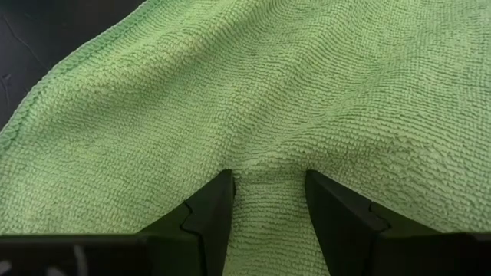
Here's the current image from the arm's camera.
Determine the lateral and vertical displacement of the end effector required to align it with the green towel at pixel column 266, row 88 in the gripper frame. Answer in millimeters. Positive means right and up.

-2, 39

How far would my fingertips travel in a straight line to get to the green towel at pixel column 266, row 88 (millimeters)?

42

